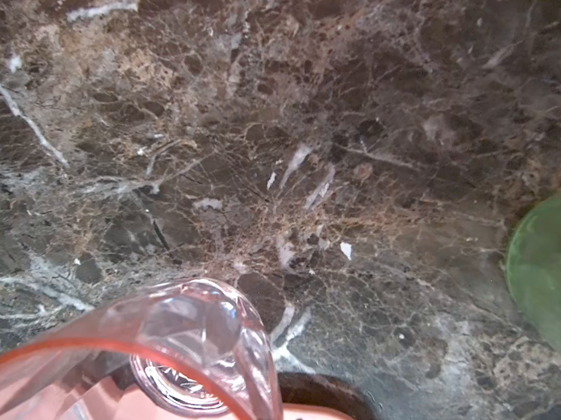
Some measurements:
Q1. Which is the more distant of pixel <513, 294> and pixel <253, 74>?
A1. Pixel <253, 74>.

Q2. which one is more distant pixel <416, 106> or pixel <25, 93>
A2. Pixel <25, 93>.

Q3. Work out how far pixel <184, 135> is from the camera's viewpoint.
A3. About 189 mm.

Q4. Could you work out the distance between pixel <58, 53> and pixel <80, 242>?
A4. About 99 mm.

